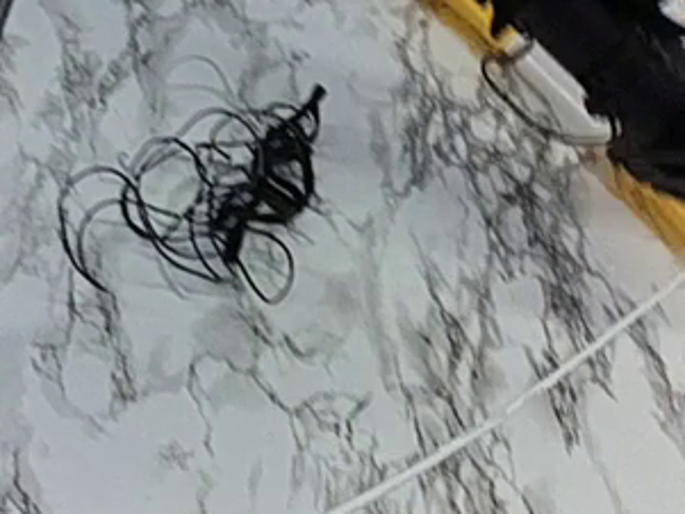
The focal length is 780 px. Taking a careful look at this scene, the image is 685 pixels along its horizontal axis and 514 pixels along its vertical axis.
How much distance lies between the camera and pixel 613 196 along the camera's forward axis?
0.602m

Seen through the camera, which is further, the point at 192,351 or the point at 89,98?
the point at 89,98

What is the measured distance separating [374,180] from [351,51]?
12.8 cm

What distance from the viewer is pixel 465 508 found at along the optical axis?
0.421 meters

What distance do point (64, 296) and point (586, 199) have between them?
38.9 cm

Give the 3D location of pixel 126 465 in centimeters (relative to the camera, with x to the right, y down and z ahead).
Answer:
(-10.6, 10.6, 37.5)

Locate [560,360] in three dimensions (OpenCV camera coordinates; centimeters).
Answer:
(14.2, 6.8, 49.7)

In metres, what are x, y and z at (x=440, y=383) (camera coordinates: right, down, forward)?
(0.058, 0.075, 0.460)

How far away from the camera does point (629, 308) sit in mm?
542

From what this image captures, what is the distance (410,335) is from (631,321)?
0.175 metres

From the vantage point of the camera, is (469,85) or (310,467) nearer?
(310,467)

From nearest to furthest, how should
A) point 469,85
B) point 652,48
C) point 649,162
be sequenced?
point 652,48 → point 649,162 → point 469,85

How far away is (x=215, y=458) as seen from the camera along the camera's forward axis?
393 mm

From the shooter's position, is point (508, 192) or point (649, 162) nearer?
point (649, 162)

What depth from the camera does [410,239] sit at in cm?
51.2

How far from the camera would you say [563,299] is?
526 millimetres

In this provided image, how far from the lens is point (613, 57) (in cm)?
36.9

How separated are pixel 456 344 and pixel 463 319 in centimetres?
2.0

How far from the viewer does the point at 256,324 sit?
0.443m

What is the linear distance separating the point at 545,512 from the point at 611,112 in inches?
8.99

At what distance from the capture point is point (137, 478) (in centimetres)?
37.3

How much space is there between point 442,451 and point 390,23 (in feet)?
1.185

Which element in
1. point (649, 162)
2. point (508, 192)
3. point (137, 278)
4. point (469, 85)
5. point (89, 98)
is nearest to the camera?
point (649, 162)
